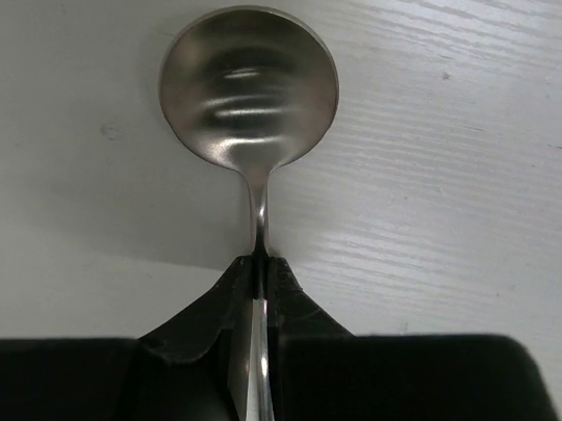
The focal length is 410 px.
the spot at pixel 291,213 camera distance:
0.141 m
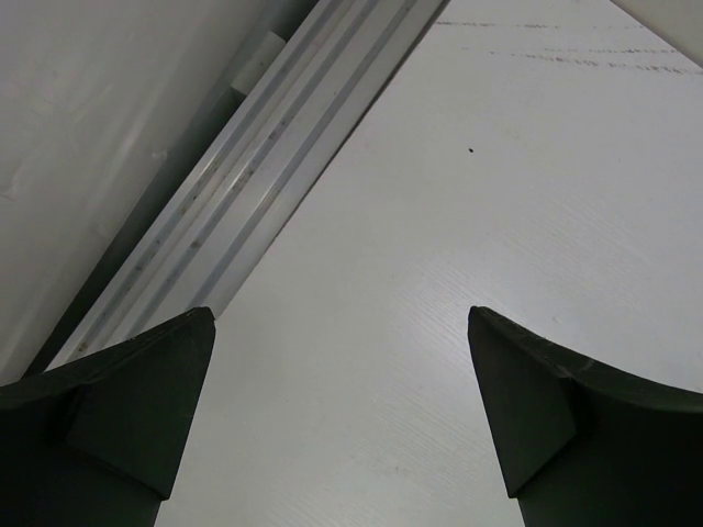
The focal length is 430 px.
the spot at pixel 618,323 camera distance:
0.396 m
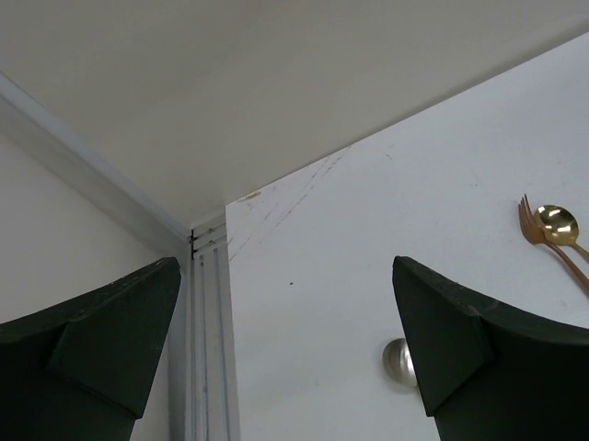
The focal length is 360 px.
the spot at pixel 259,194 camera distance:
0.633 m
